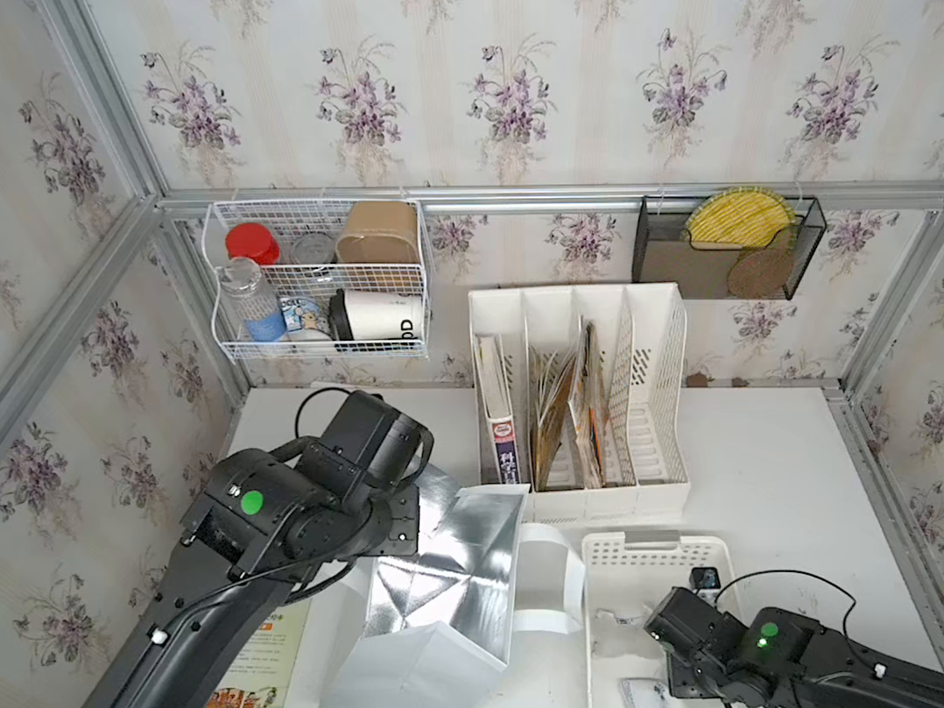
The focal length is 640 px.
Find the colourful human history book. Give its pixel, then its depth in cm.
(591, 435), 91.2 cm
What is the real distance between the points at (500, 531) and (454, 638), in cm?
23.4
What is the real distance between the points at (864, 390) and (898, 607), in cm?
47.1
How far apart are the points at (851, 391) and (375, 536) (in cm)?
107.9
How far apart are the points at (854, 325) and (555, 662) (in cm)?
82.2
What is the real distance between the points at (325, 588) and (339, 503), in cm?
11.4
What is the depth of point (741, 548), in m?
1.003
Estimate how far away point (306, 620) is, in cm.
92.6
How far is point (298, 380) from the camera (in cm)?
125.5
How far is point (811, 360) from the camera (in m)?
1.246
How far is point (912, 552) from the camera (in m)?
1.027
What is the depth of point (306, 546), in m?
0.404
